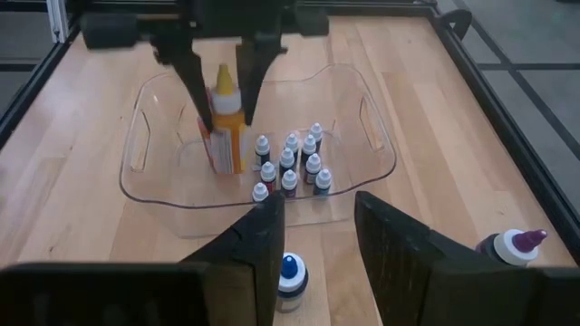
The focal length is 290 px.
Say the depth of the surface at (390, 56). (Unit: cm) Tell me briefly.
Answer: Somewhere near 56.7 cm.
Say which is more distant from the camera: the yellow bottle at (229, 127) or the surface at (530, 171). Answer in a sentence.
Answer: The farther one is the surface at (530, 171).
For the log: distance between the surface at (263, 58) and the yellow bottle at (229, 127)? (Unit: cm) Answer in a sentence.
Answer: The distance is about 7.1 cm.
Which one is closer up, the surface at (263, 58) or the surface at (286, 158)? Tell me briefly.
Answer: The surface at (263, 58), by the look of it.
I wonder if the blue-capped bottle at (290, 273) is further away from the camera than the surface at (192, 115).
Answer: nope
